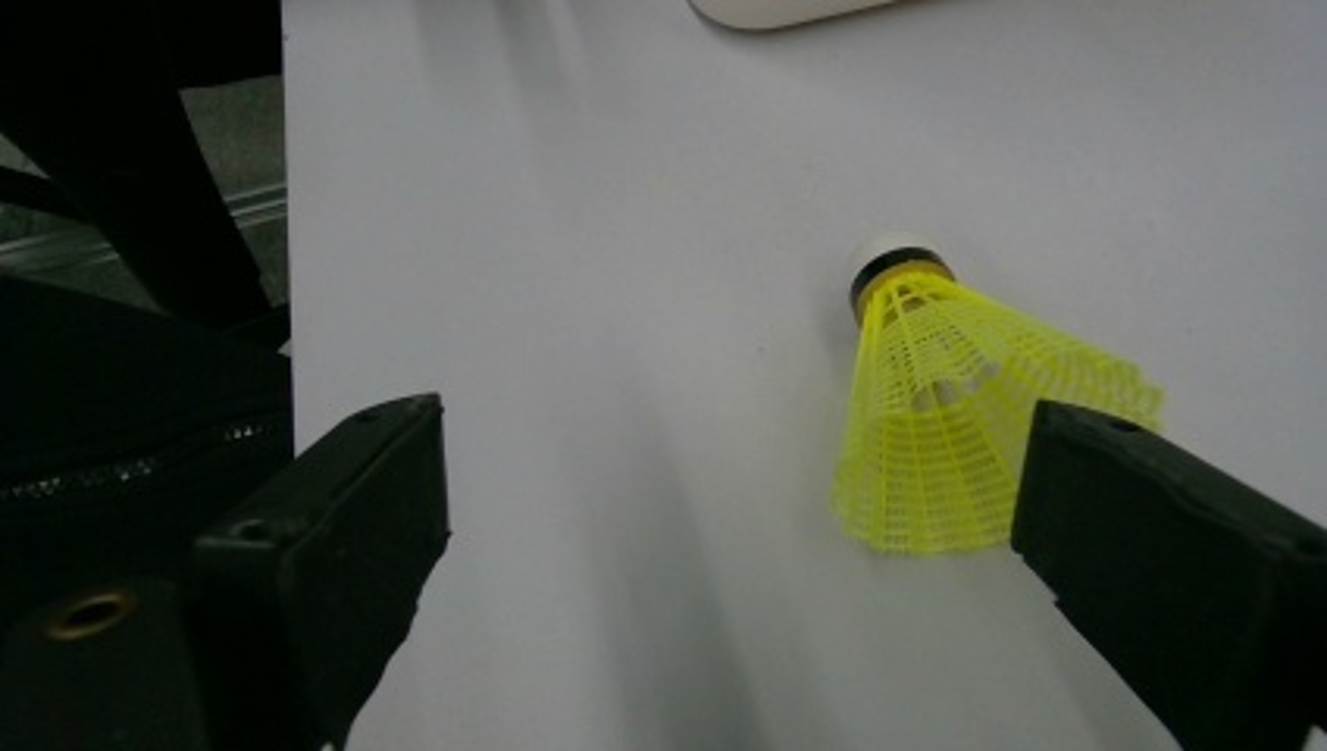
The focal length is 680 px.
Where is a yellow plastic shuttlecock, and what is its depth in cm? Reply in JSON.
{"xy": [959, 361], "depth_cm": 13.9}
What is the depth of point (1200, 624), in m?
0.067
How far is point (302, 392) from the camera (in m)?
0.197
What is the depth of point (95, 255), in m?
1.021
